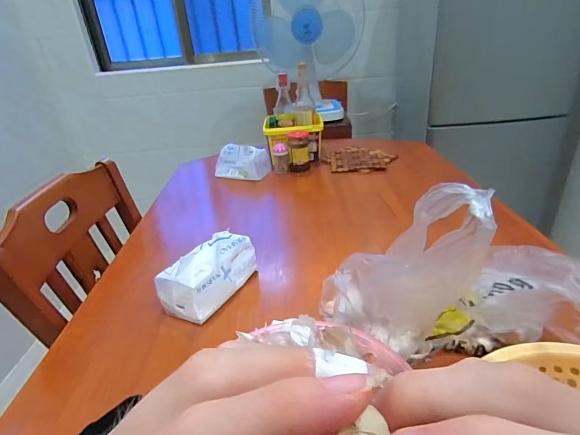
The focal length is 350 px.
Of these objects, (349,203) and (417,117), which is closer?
(349,203)

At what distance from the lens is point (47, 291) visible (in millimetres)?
595

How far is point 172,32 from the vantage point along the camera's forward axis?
1921 mm

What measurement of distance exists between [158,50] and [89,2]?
375mm

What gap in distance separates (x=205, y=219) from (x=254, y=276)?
0.29 metres

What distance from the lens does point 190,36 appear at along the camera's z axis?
189.9 centimetres

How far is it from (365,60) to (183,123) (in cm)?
108.2

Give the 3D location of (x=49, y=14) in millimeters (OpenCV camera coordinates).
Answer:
(-1164, -981, 1702)

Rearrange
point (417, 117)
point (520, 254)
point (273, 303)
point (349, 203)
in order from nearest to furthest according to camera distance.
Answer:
point (520, 254) → point (273, 303) → point (349, 203) → point (417, 117)

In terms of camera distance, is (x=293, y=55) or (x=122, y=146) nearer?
(x=293, y=55)

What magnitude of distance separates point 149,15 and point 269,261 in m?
1.81

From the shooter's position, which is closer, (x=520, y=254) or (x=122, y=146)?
(x=520, y=254)

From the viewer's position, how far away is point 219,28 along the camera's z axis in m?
1.91

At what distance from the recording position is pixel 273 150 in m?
1.07

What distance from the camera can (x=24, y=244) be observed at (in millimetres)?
583

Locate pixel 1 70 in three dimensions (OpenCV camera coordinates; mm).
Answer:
(-1305, -664, 1589)

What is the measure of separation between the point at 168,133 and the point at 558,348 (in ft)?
6.76

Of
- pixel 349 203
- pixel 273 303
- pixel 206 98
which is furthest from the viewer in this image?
pixel 206 98

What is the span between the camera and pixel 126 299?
0.61 metres

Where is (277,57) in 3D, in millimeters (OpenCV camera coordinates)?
(-57, -730, 1608)

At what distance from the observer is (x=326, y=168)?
42.64 inches

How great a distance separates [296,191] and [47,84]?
1538 millimetres

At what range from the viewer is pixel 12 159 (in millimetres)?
1602
